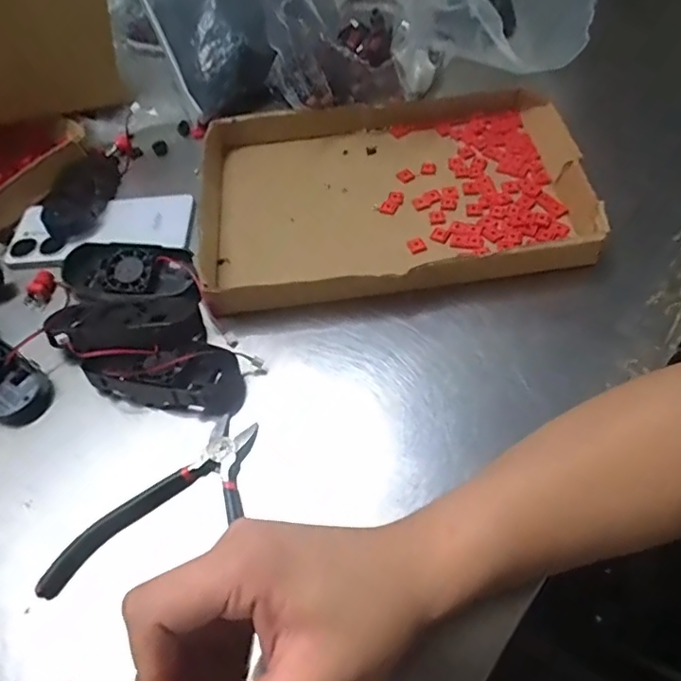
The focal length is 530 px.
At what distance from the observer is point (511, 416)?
357 millimetres

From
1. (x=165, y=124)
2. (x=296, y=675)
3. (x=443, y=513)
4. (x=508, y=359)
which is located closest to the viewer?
(x=296, y=675)

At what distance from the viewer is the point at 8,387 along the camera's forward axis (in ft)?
1.286

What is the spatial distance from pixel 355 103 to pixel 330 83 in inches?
1.36

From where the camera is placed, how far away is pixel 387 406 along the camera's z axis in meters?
0.365

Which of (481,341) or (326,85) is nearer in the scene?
(481,341)

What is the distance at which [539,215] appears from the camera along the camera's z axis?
443mm

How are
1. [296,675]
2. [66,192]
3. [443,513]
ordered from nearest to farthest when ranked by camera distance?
[296,675], [443,513], [66,192]

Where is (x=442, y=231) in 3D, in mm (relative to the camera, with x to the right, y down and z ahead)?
(84, -91, 442)

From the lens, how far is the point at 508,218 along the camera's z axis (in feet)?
1.466

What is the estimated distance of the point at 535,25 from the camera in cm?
72.7

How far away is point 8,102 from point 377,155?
0.455 m

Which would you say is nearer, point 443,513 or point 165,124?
point 443,513

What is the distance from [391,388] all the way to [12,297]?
342 mm

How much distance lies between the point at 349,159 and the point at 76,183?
0.852 feet

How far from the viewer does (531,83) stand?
603mm

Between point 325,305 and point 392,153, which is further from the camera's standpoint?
point 392,153

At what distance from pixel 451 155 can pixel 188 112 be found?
0.952 feet

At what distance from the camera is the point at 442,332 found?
1.287 feet

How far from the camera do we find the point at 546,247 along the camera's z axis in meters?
0.384

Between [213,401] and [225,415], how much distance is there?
0.53 inches

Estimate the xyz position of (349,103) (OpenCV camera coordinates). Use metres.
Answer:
(0.009, -0.236, 0.531)

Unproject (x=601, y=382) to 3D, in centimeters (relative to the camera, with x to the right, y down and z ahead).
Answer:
(17.9, 2.9, 36.7)
